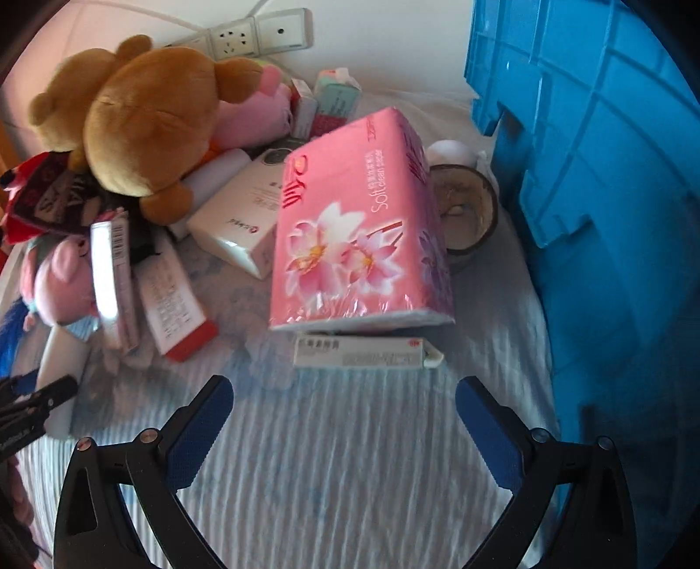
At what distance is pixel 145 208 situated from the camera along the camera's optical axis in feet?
0.504

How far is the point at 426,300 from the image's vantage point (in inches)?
3.73

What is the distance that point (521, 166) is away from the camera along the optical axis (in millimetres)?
170

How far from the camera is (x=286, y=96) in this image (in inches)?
8.05

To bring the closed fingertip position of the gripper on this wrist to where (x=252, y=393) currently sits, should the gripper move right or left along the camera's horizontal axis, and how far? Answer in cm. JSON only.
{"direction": "left", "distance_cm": 5.9}

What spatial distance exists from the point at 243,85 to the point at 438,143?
17.2 cm

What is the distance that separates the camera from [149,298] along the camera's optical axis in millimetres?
160

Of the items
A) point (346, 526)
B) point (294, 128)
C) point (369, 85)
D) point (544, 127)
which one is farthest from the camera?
point (369, 85)

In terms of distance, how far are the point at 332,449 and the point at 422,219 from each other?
0.423 ft

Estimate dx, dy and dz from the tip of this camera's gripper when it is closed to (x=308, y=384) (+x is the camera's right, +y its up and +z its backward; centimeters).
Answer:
(-2.3, -1.4, -2.7)

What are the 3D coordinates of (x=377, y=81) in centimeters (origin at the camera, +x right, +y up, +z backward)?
(5.9, 38.9, -36.2)

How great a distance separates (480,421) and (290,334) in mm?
124

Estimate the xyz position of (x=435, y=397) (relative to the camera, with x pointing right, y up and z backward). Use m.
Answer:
(0.055, -0.059, -0.150)

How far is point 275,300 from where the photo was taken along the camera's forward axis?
0.134 metres

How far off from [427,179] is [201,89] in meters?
0.156

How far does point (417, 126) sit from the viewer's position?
29.3 centimetres

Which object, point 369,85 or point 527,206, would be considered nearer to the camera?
point 527,206

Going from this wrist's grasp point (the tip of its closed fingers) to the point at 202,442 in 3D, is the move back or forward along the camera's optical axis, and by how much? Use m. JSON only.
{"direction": "back", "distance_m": 0.053}

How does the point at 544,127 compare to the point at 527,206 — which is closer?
the point at 544,127

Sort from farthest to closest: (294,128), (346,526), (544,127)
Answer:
(294,128), (346,526), (544,127)

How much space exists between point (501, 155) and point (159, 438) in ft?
1.015

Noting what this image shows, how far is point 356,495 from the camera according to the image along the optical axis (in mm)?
124

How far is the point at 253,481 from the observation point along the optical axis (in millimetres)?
127

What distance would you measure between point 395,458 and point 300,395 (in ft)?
0.220

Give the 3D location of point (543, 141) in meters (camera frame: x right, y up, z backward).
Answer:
(0.099, 0.079, -0.090)

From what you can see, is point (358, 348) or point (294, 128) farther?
point (294, 128)

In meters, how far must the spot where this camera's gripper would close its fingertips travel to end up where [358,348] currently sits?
0.017
